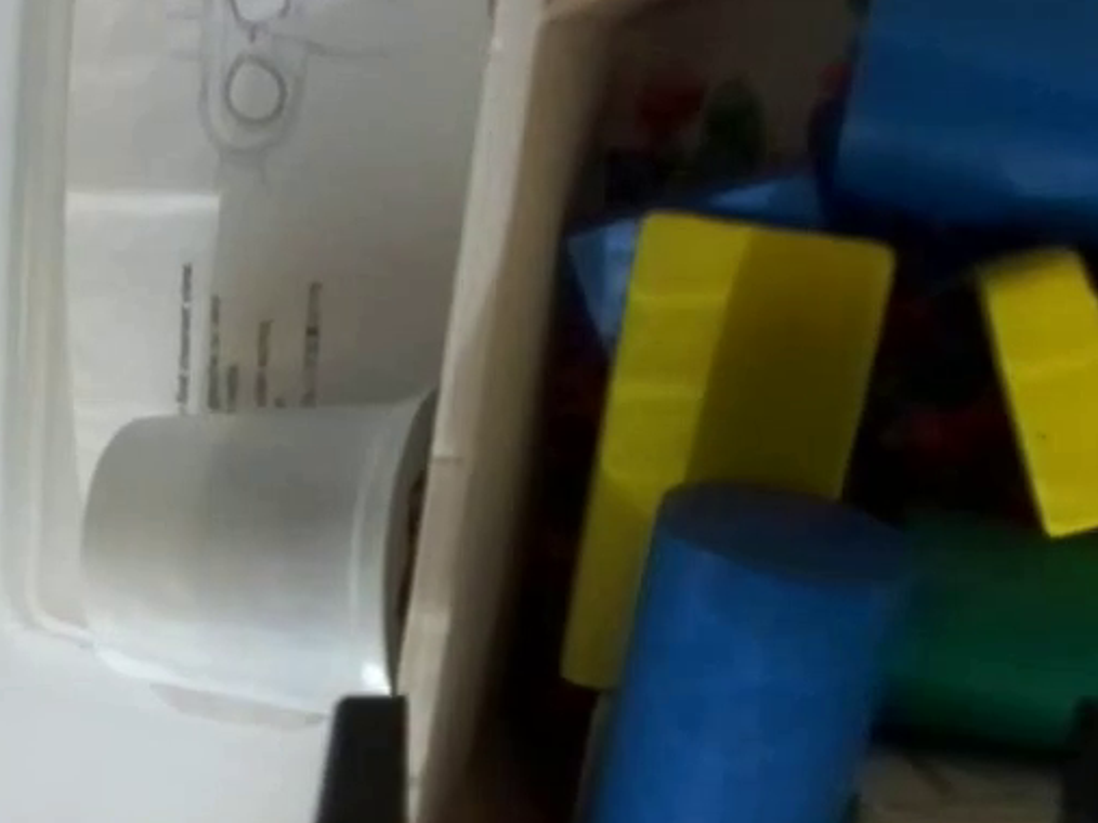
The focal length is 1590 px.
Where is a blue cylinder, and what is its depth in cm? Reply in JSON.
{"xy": [778, 575], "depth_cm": 16.7}
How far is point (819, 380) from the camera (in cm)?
18.6
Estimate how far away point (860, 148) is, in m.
0.173
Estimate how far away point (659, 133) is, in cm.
20.7
